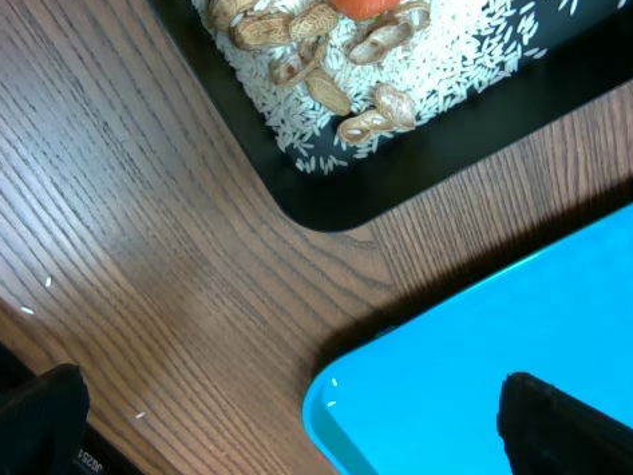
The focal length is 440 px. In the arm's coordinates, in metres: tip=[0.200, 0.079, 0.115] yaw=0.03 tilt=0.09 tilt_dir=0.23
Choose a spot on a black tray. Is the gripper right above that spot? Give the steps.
Black tray: pixel (606, 47)
Spot straight below the gripper: (270, 197)
Offset right in the picture ≈ 0.133 m
Offset up in the picture ≈ 0.067 m
Picture right, in the arm's axes = (cos(yaw), sin(yaw)) = (cos(0.03), sin(0.03)) = (1.000, 0.030)
Picture up, in the arm's axes = (-sin(yaw), cos(yaw)) = (-0.030, 1.000)
Move = offset right × picture right + offset up × picture up = 0.133 × (1.000, 0.030) + 0.067 × (-0.030, 1.000) = (0.131, 0.071) m
New position = tip + move = (0.200, 0.079) + (0.131, 0.071) = (0.331, 0.150) m
Distance to move = √(0.131² + 0.071²) = 0.149 m
Lined up (within 0.02 m)? 0.149 ≥ 0.02, so no
